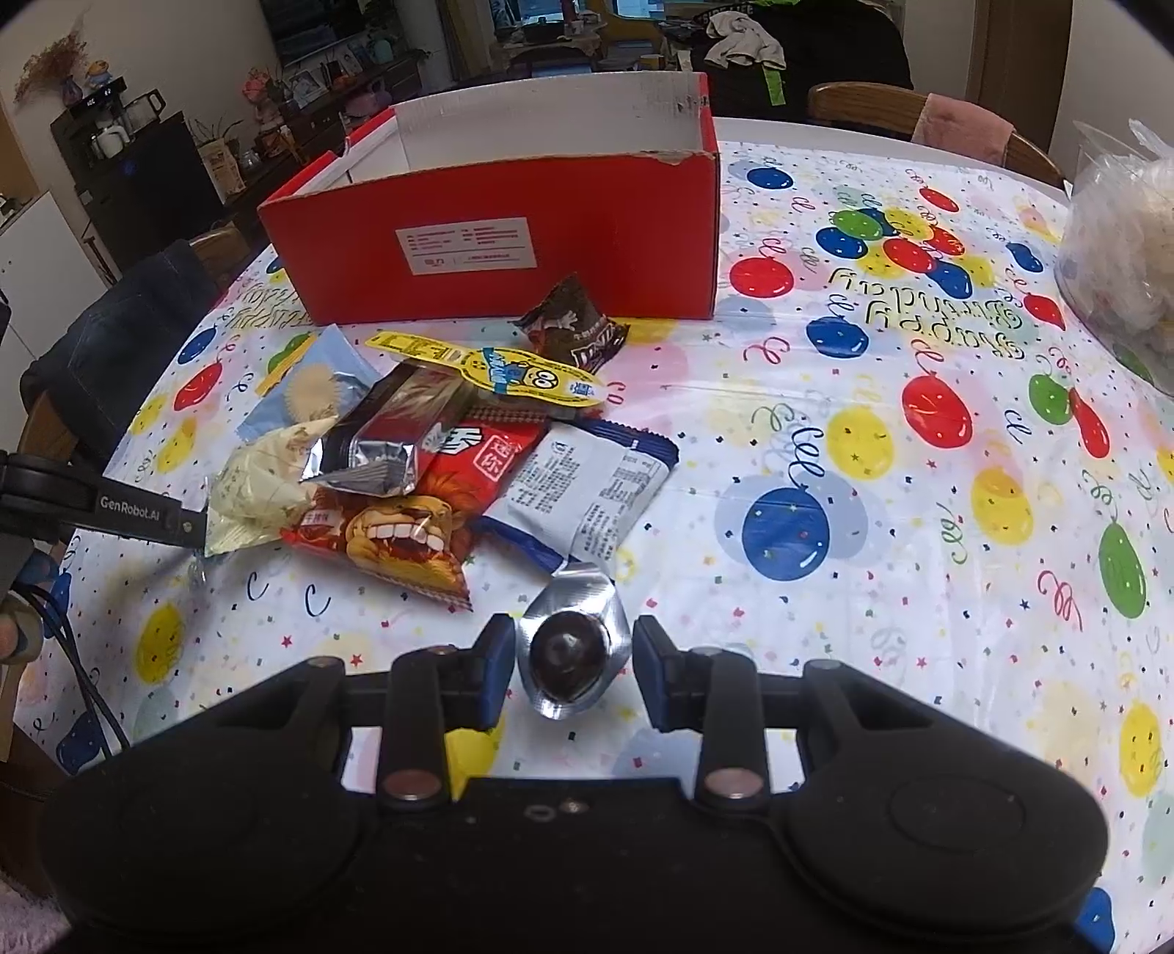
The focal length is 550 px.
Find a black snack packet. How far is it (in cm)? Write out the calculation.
Position in the image: (564, 329)
Opposite edges: (546, 357), (596, 307)
Span in pixels = sqrt((596 - 546)**2 + (357 - 307)**2) = 71 px
Physical span ~ 3.6 cm
Distance = focal length * physical span / span in pixels = 550 * 3.6 / 71 = 27.9 cm
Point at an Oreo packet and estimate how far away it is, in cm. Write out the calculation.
Position in the image: (588, 481)
Opposite edges: (527, 459), (635, 520)
Span in pixels = sqrt((635 - 527)**2 + (520 - 459)**2) = 124 px
Physical span ~ 5.5 cm
Distance = focal length * physical span / span in pixels = 550 * 5.5 / 124 = 24.4 cm
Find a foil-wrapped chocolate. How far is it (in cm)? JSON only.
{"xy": [381, 448], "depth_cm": 20.4}
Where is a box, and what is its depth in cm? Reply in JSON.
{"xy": [462, 203], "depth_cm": 25.8}
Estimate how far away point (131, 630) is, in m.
0.233
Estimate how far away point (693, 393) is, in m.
0.270
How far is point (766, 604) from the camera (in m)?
0.206
